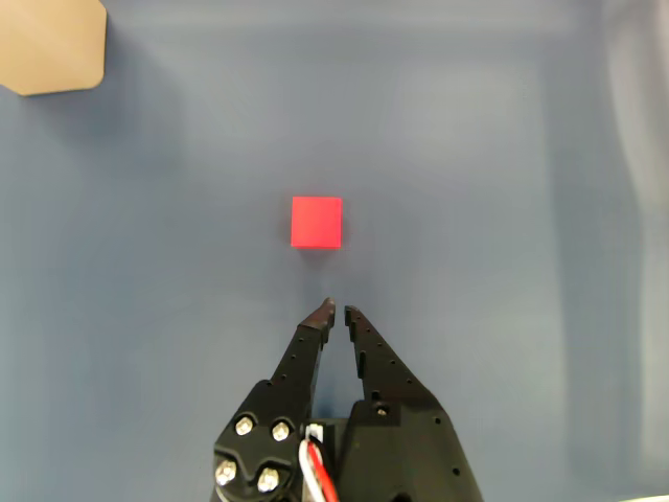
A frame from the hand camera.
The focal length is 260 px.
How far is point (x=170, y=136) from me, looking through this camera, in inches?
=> 7 inches from the camera.
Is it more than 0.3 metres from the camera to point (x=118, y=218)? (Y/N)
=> N
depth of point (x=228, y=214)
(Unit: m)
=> It's about 0.18 metres away.
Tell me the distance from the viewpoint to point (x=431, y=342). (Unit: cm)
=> Close to 17 centimetres.
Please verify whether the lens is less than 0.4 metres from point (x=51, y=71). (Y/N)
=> Y
